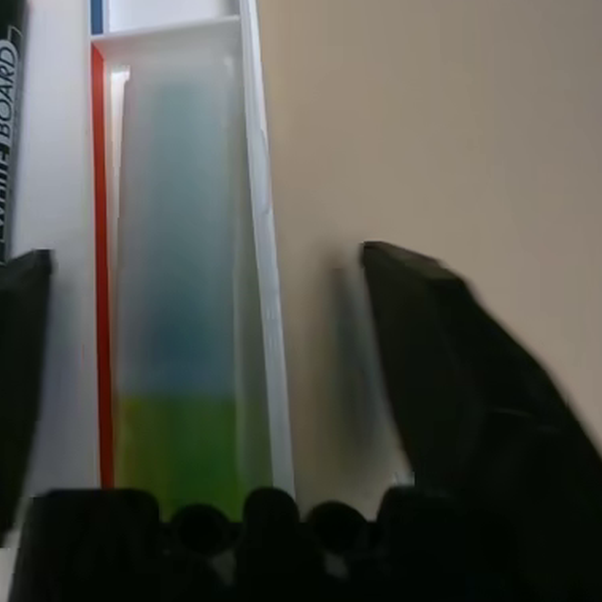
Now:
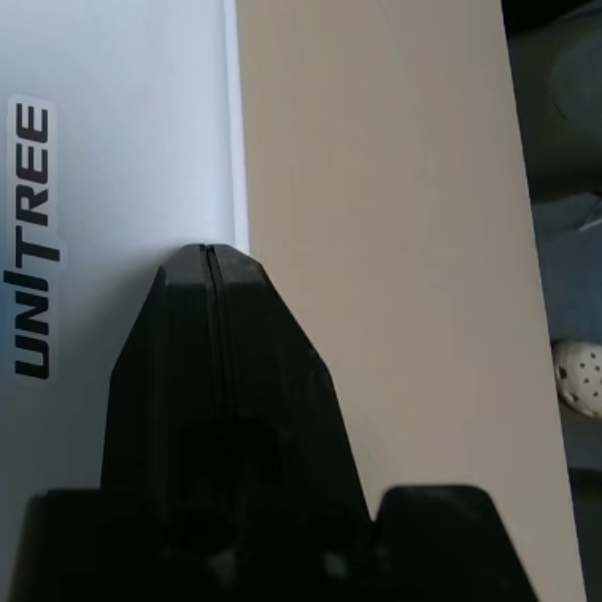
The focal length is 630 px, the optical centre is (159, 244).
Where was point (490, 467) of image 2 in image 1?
[580, 383]
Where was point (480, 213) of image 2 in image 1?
[541, 102]
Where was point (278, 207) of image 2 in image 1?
[302, 122]
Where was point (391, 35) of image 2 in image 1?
out of view
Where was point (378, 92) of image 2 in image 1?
out of view
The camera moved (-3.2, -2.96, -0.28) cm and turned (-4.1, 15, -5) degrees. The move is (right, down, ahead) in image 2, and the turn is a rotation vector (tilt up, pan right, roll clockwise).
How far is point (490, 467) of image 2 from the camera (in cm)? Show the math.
Match in image 1: (580, 383)
Lens distortion: small
Without the rotation = (580, 383) rotated by (4.1, -15, 5) degrees = (360, 347)
Shift in x = 360 − 490 = -130 px
Pixels from centre = 360 − 159 = 201 px
Depth = (focal length × move right − pixels from centre × move ahead) ÷ shift = (630 × (-3.2) − 201 × (-0.28)) ÷ (-130) = (-2016 − (-56.28)) ÷ (-130) = -1959.72 ÷ (-130) = 15.1 cm
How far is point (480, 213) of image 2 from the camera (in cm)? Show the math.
Match in image 1: (541, 102)
Lens distortion: small
Without the rotation = (541, 102) rotated by (4.1, -15, 5) degrees = (358, 97)
Shift in x = 358 − 480 = -122 px
Pixels from centre = 358 − 159 = 199 px
Depth = (focal length × move right − pixels from centre × move ahead) ÷ shift = (630 × (-3.2) − 199 × (-0.28)) ÷ (-122) = (-2016 − (-55.72)) ÷ (-122) = -1960.28 ÷ (-122) = 16.1 cm
